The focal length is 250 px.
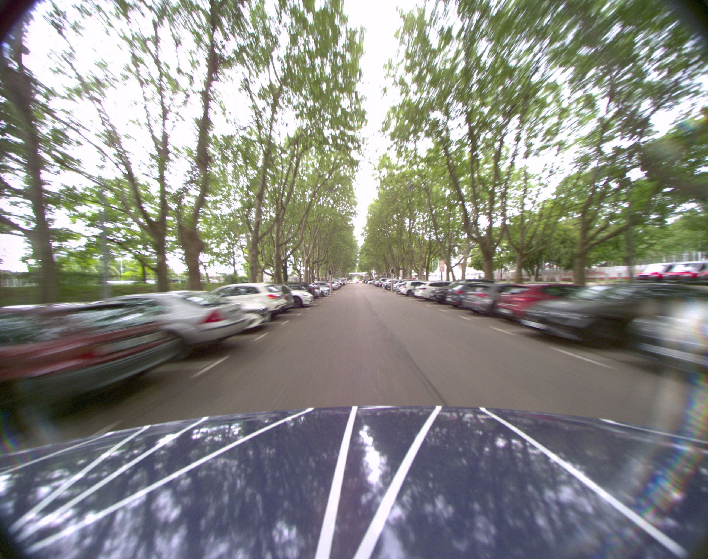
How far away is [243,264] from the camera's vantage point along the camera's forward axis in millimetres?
64033

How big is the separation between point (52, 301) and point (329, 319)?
1372 cm

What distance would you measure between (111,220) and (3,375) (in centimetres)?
2026

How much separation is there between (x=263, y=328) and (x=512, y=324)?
360 inches

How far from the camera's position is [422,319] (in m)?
10.4

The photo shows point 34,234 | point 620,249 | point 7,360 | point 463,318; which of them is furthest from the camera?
point 620,249

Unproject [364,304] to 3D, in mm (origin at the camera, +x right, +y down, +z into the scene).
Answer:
(613, 1492, 16927)

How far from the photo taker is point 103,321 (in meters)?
3.70

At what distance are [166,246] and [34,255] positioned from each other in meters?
7.69

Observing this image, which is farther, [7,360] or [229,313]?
[229,313]

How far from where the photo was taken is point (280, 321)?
11.0 metres

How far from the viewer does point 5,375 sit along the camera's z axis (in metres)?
2.73

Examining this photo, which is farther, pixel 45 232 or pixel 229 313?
pixel 45 232

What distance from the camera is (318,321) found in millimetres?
10365

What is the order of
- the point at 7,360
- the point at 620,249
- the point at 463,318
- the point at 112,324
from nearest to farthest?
the point at 7,360, the point at 112,324, the point at 463,318, the point at 620,249

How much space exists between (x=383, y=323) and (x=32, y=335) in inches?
319

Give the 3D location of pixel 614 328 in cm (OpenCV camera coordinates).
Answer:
(556, 98, 534)

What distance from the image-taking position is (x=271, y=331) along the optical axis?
8.66 metres

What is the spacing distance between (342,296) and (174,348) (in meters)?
20.0

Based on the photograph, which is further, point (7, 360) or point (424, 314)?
point (424, 314)

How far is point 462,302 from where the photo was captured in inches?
494

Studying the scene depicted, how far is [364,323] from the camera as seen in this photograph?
31.2ft

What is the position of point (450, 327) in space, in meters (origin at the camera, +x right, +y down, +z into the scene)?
(3.31, 1.56, 8.63)
